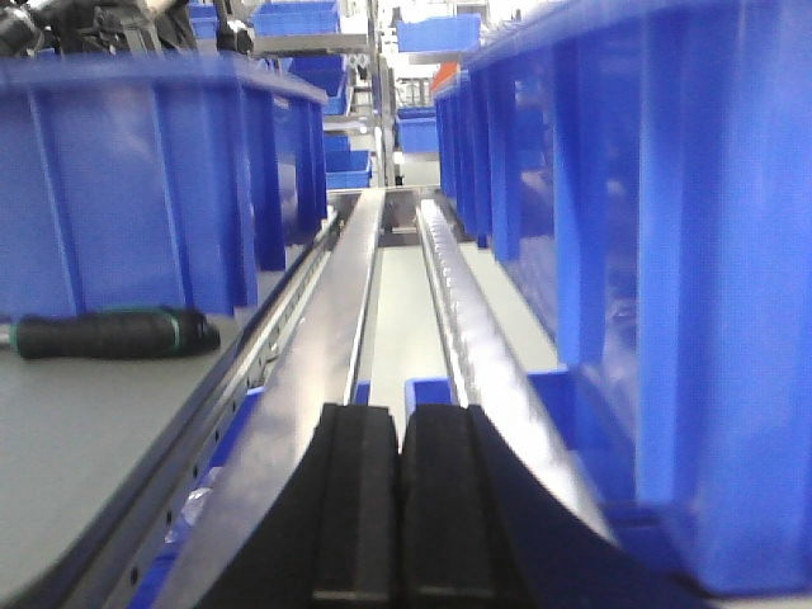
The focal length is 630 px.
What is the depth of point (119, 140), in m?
0.35
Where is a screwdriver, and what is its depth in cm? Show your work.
Position in the image: (142, 333)
Edges: (109, 311), (109, 358)
Size in the image = 358 - 311 = 47 px
True size ≈ 2.6 cm
Distance from the camera = focal length * true size / size in the image = 630 * 2.6 / 47 = 34.9 cm
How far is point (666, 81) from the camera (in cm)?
17.8
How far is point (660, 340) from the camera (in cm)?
19.4
